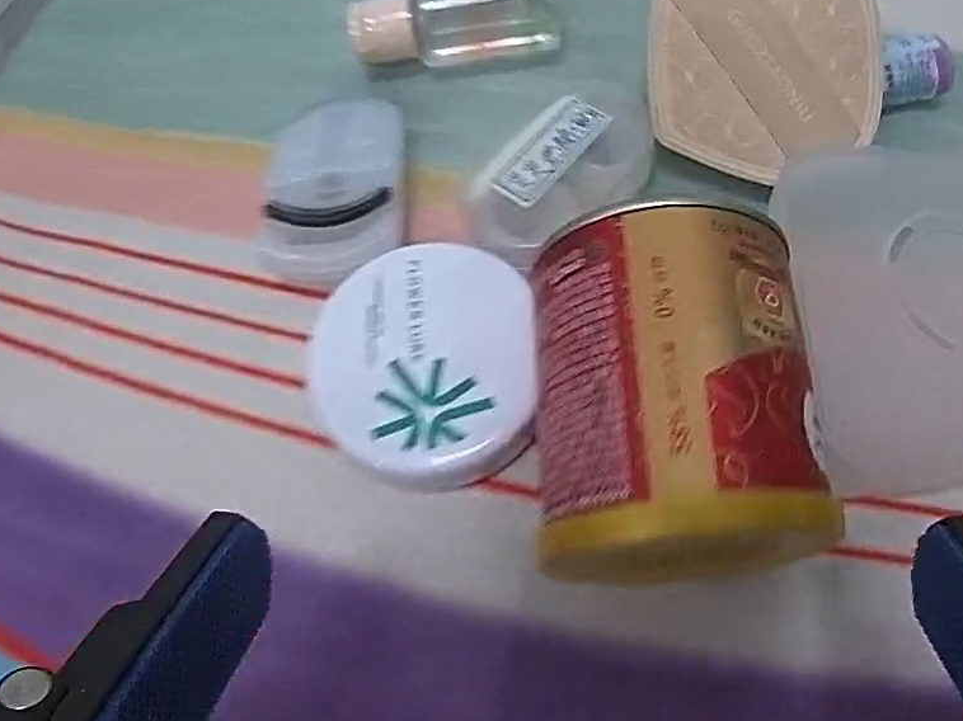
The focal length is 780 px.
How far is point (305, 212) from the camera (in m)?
0.186
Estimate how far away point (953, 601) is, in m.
0.094
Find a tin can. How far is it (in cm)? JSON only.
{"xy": [676, 460], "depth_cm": 11.8}
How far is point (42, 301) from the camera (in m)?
0.191
